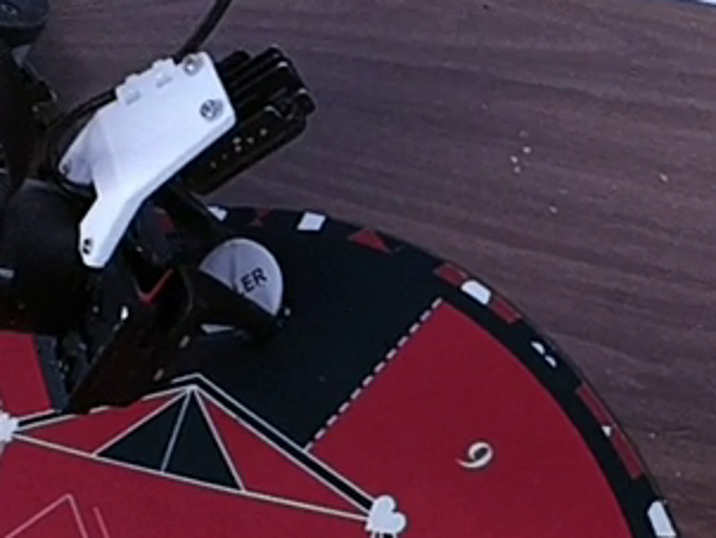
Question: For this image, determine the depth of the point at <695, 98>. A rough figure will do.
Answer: Around 38 cm.

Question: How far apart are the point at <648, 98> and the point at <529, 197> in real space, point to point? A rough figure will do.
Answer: About 9 cm.

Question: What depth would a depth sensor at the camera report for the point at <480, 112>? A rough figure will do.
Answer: Maybe 41 cm.

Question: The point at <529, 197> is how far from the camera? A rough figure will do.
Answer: 37 cm.

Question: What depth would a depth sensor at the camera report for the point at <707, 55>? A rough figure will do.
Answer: The depth is 40 cm.

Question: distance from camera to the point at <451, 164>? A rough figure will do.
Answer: 40 cm or so.

